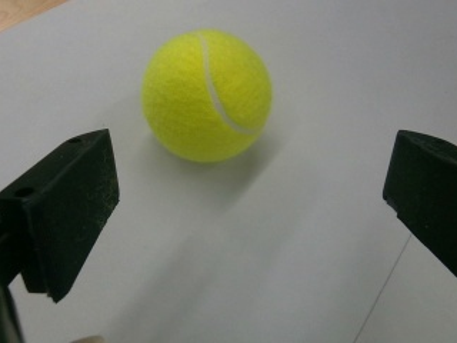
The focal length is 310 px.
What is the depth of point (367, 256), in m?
0.157
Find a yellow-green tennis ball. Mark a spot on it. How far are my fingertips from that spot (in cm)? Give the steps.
Where the fingertips would meet: pixel (244, 158), depth ≈ 10.8 cm
Yellow-green tennis ball: pixel (207, 85), depth ≈ 12.9 cm
Forward = object depth - fingertip depth = 12.9 - 10.8 = 2.1 cm
Right of the fingertips ≈ -1.4 cm
Down from the fingertips ≈ -3.2 cm
Straight-line distance = √(forward² + right² + down²) = √(2.1² + (-1.4)² + (-3.2)²) = 4.1 cm
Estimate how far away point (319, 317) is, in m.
0.140
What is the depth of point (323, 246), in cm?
15.8
